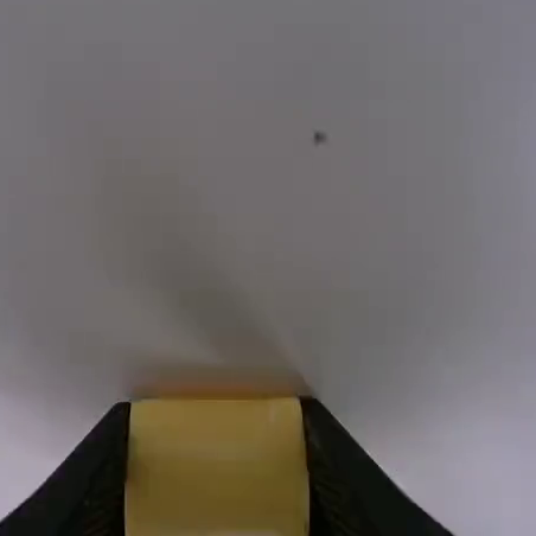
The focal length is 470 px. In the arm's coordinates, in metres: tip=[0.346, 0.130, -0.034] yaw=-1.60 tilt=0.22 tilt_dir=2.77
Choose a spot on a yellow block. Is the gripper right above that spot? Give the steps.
Yellow block: at (217, 471)
Where the gripper would land: (221, 427)
Gap right in the image ≈ 0.000 m
Gap up in the image ≈ 0.006 m (measured in the arm's xy plane; from this camera angle, the point appears below the landing spot)
Image right, in the arm's axes = (cos(yaw), sin(yaw)) = (cos(-1.60), sin(-1.60)) = (-0.029, -1.000)
Image up, in the arm's axes = (-sin(yaw), cos(yaw)) = (1.000, -0.029)
Move = gap right × image right + gap up × image up = 0.000 × (-0.029, -1.000) + 0.006 × (1.000, -0.029) = (0.006, 0.000) m
New position = tip + move = (0.346, 0.130) + (0.006, 0.000) = (0.352, 0.130) m
Distance to move = √(0.006² + 0.000²) = 0.006 m
Lined up (within 0.02 m)? 0.006 < 0.02, so yes
